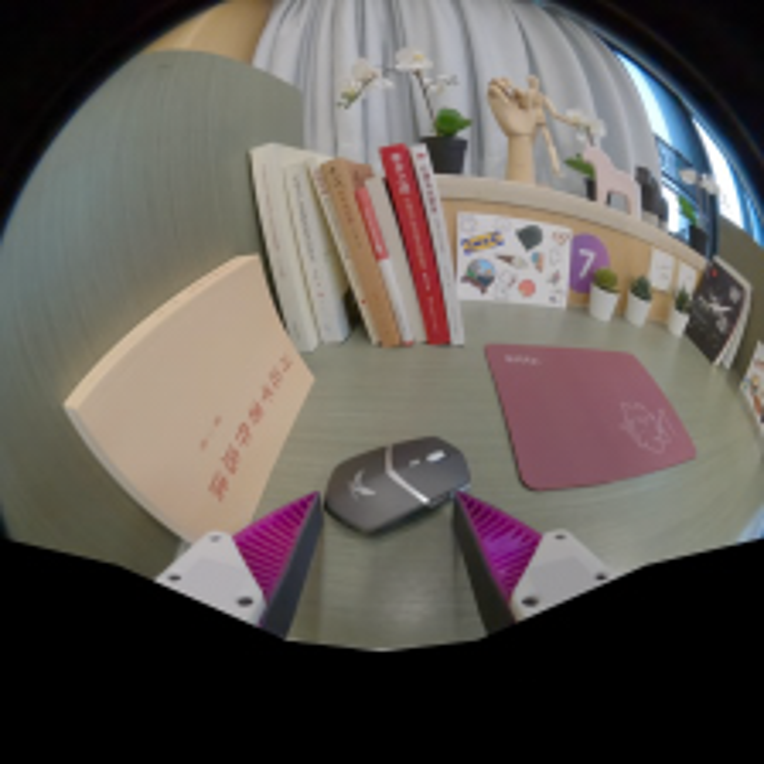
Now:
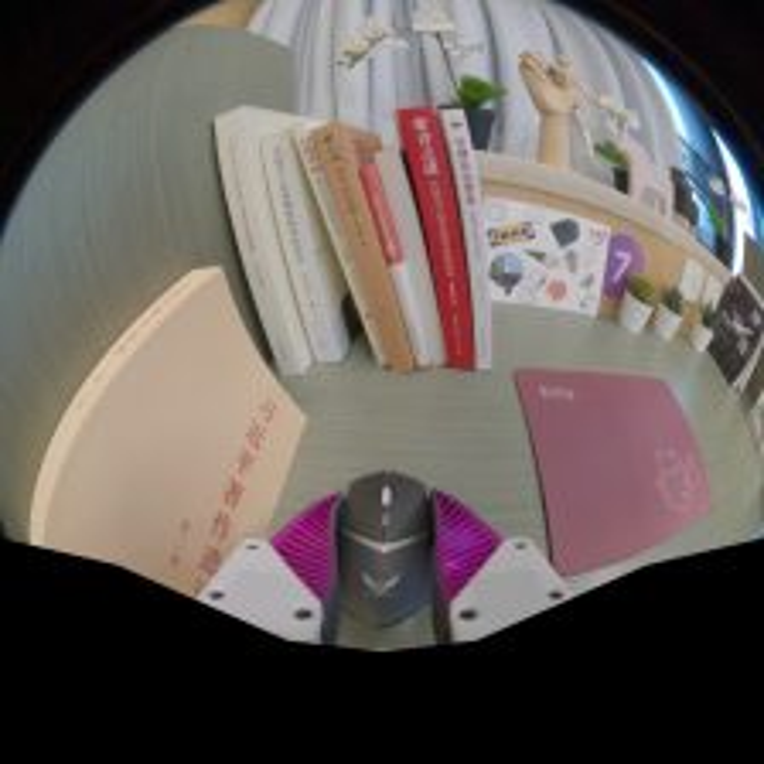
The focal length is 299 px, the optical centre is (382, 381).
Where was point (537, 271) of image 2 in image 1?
[507, 272]
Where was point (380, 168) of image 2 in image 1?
[369, 190]
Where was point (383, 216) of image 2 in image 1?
[372, 225]
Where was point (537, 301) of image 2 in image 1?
[510, 298]
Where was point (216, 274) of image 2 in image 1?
[253, 260]
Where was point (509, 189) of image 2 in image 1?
[479, 204]
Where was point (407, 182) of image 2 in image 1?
[388, 200]
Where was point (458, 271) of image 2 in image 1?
[429, 263]
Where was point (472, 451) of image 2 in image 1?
[446, 397]
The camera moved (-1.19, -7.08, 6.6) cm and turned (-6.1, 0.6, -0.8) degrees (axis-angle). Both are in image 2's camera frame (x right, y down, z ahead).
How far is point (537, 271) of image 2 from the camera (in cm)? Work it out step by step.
Match in image 1: (507, 272)
Lens distortion: too large to triangulate
Depth by eye ≈ 36.4 cm
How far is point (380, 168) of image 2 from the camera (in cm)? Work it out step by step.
Match in image 1: (369, 190)
Lens distortion: too large to triangulate
Depth by eye ≈ 17.7 cm
